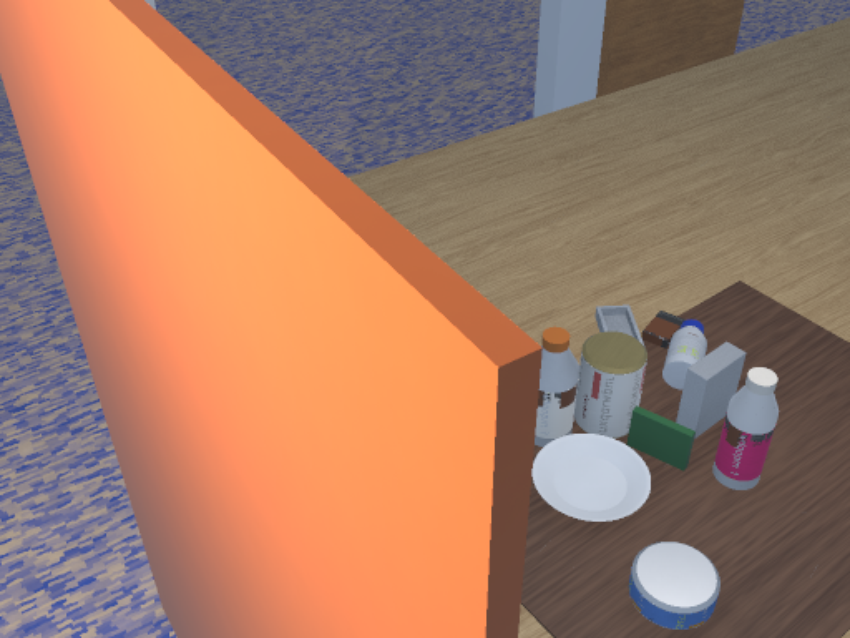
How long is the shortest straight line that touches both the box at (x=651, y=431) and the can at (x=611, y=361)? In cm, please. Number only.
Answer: 0.6
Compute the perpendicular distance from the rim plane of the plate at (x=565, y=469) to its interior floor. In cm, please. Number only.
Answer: 1.2
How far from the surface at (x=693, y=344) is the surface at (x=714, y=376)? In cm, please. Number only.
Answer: 12.3
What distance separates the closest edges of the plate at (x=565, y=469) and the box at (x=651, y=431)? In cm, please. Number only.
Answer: 1.3
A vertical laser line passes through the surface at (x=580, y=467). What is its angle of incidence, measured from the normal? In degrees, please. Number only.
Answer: 0
